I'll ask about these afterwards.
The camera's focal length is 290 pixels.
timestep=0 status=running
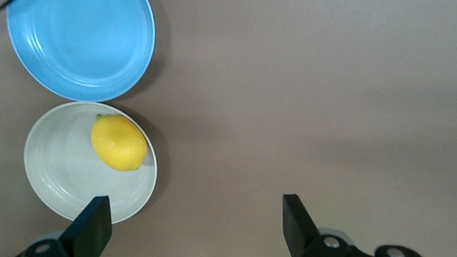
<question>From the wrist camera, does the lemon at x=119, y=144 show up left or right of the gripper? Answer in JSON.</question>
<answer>{"estimate": "left"}</answer>
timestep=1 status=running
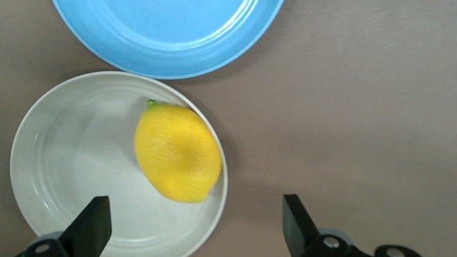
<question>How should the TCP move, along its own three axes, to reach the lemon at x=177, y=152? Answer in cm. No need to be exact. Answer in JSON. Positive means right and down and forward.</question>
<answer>{"right_cm": -2, "down_cm": -1, "forward_cm": 6}</answer>
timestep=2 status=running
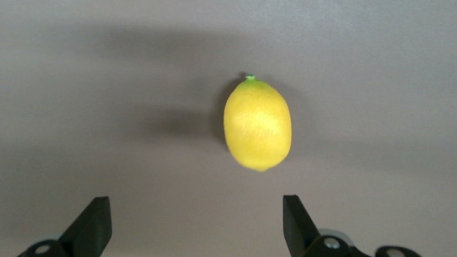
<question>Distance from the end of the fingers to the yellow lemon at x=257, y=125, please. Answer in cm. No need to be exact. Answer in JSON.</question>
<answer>{"estimate_cm": 9}</answer>
